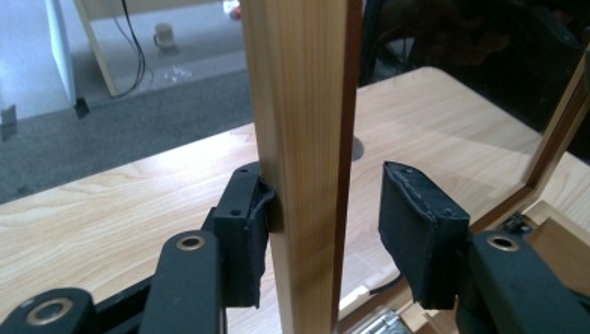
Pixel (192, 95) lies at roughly 150 centimeters from the camera.
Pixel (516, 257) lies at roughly 6 centimeters from the camera.
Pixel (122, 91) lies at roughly 148 centimeters from the camera.
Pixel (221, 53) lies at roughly 178 centimeters from the camera.
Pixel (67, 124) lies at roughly 131 centimeters from the camera.
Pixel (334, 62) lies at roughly 7 centimeters from the camera.
